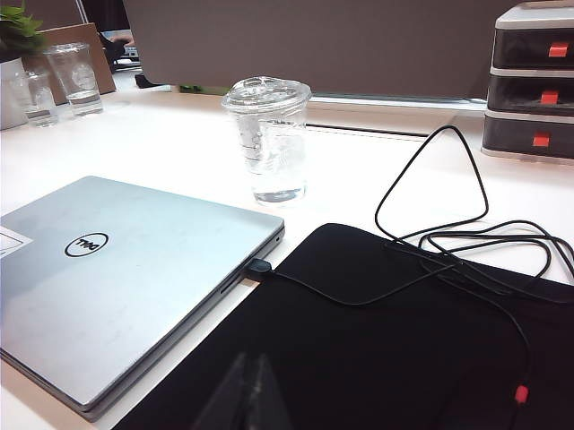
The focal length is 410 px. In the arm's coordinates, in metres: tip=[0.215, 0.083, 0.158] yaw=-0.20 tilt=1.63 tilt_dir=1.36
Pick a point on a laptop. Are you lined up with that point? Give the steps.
Laptop: pixel (114, 266)
Going straight down, the gripper lands: below the image
Gap right in the image: about -0.165 m
Gap up in the image: about 0.229 m
Image right, in the arm's axes = (cos(yaw), sin(yaw)) = (cos(-0.20), sin(-0.20)) = (0.980, -0.199)
Image up, in the arm's axes = (-sin(yaw), cos(yaw)) = (0.199, 0.980)
Move = gap right * image right + gap up * image up = -0.165 * (0.980, -0.199) + 0.229 * (0.199, 0.980) = (-0.116, 0.257) m
Goal = tip + move = (0.215, 0.083) + (-0.116, 0.257) = (0.099, 0.340) m
Length of the move = sqrt((-0.116)^2 + 0.257^2) = 0.282 m
Lined up (within 0.02 m)? 0.282 >= 0.02, so no
